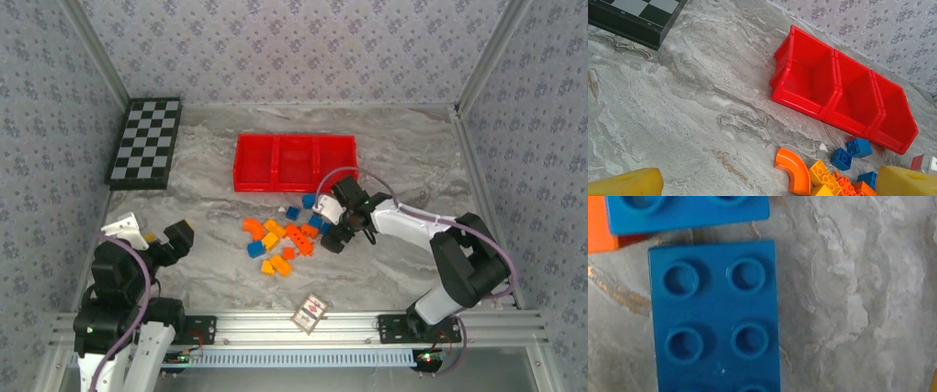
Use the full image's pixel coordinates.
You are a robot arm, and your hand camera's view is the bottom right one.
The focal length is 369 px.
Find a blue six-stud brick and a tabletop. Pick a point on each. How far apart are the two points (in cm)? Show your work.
Blue six-stud brick: at (715, 335), depth ≈ 9.1 cm
Tabletop: at (875, 267), depth ≈ 11.6 cm
Gap in the image plane ≈ 5.0 cm
Depth gap = 11.6 - 9.1 = 2.5 cm
Straight-line distance = √(gap in the image plane² + depth gap²) = √(5.0² + 2.5²) = 5.6 cm
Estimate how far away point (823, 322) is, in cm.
11.6
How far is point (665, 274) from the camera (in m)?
0.09
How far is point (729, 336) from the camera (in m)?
0.09
